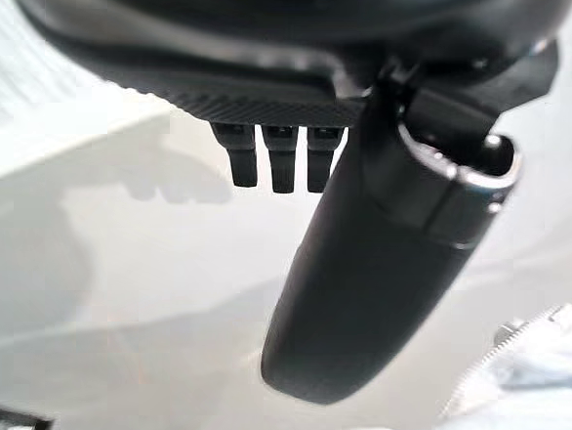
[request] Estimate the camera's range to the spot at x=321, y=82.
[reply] 58 millimeters
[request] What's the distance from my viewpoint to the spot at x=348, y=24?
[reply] 46 millimeters
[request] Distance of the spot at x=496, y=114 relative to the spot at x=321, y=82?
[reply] 33 millimeters
